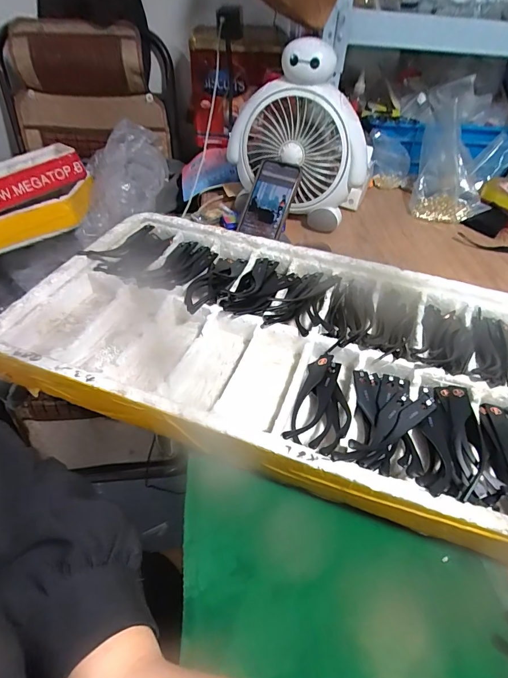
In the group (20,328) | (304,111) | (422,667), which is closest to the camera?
(422,667)

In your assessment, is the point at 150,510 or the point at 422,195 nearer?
the point at 422,195

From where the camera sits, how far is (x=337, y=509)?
368 millimetres

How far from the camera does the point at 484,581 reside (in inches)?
12.88

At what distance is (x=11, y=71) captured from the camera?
950 millimetres

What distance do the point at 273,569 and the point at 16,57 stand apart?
117.9 centimetres

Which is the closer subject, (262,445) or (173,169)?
(262,445)

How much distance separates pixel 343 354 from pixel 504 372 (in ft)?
0.655

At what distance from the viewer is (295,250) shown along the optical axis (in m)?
0.600

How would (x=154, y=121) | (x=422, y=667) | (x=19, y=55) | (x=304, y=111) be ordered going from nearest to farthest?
(x=422, y=667) → (x=304, y=111) → (x=19, y=55) → (x=154, y=121)

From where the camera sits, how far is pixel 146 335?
0.501m

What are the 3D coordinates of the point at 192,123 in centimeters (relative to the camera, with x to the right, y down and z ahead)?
(-17.0, -59.8, 106.5)

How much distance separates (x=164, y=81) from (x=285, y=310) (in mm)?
1142

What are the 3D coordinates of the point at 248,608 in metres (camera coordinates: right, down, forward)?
(-0.005, 0.226, 0.309)

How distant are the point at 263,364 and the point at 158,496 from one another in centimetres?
82.3

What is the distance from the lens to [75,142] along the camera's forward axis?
3.591ft

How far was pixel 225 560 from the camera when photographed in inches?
13.09

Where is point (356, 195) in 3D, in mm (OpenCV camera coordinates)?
(221, -309, 809)

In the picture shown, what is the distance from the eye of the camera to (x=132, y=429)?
3.494 ft

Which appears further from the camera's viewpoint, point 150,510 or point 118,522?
point 150,510

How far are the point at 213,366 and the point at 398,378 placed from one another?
228 millimetres

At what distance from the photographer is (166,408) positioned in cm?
36.9

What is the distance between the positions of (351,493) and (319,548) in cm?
5.9
